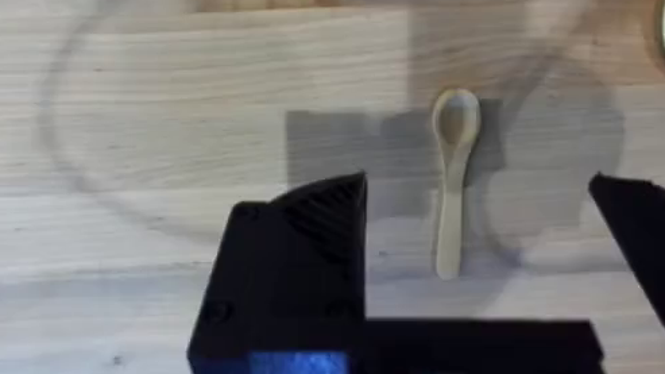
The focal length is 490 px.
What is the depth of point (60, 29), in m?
0.240
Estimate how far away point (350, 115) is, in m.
0.261
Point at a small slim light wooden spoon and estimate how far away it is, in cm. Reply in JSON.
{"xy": [456, 107], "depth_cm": 26.1}
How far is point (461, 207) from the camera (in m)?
0.280
